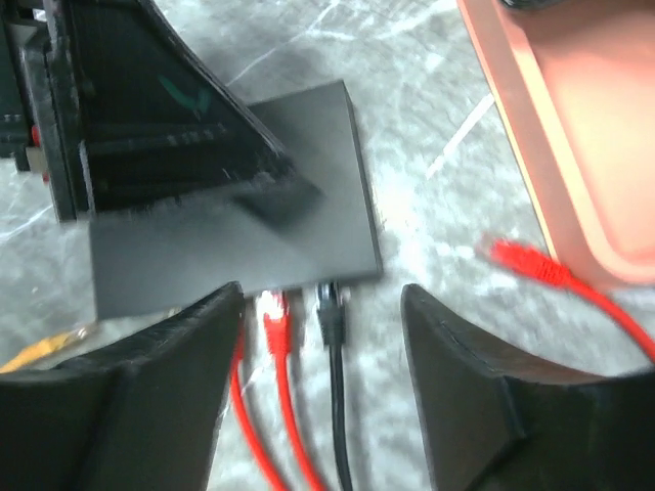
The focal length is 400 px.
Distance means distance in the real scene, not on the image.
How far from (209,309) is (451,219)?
140 millimetres

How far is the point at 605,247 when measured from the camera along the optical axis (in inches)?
6.25

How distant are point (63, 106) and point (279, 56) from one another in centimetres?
16.0

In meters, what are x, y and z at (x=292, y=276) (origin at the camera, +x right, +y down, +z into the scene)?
(-0.021, 0.016, 0.199)

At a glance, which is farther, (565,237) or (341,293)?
(341,293)

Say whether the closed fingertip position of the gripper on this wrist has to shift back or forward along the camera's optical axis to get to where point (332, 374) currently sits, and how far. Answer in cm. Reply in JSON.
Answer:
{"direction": "forward", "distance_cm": 5.3}

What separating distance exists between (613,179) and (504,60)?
0.243 ft

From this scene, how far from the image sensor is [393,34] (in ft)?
0.743

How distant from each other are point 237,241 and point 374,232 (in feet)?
0.229

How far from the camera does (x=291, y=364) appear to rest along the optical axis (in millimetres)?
221

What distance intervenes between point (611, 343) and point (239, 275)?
0.599ft

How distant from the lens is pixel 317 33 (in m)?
0.237

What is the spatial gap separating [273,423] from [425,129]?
0.592 feet

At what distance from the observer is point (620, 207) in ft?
0.588

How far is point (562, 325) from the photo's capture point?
194 mm

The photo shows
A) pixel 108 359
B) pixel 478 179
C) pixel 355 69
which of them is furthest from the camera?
pixel 355 69

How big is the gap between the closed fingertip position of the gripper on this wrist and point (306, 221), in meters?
0.059

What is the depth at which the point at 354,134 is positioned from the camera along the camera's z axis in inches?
7.91

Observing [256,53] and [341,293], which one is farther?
[256,53]

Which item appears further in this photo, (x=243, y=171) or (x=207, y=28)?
(x=207, y=28)

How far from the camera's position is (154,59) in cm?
12.0

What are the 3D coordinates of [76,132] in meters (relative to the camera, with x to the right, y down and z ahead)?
(-0.071, -0.030, 0.109)

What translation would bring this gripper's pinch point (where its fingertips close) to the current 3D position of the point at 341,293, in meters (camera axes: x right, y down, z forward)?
(0.009, 0.008, 0.069)

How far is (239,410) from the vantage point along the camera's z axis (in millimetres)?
215

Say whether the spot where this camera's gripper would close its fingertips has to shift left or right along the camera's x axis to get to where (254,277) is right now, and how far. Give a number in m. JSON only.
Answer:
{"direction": "left", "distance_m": 0.035}

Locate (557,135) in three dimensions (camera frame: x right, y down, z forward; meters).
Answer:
(0.093, -0.045, 0.166)

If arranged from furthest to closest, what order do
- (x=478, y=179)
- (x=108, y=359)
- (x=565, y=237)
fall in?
(x=478, y=179)
(x=565, y=237)
(x=108, y=359)
